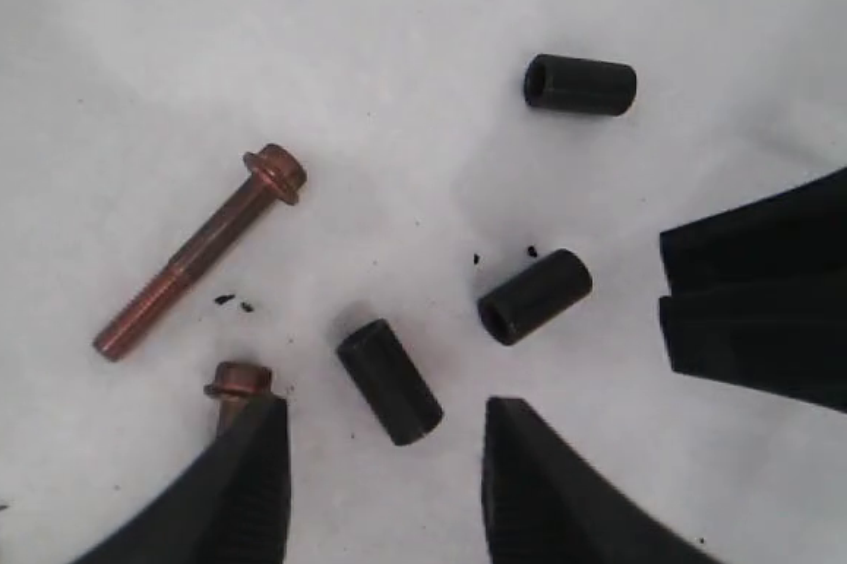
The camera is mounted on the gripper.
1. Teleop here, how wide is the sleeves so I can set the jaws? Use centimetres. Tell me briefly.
The real width of the sleeves is roughly 1.7cm.
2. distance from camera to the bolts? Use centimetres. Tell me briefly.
From the viewpoint of this photo, the bolts is 20.0cm away.
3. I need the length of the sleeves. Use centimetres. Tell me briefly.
The estimated length of the sleeves is 3.6cm.
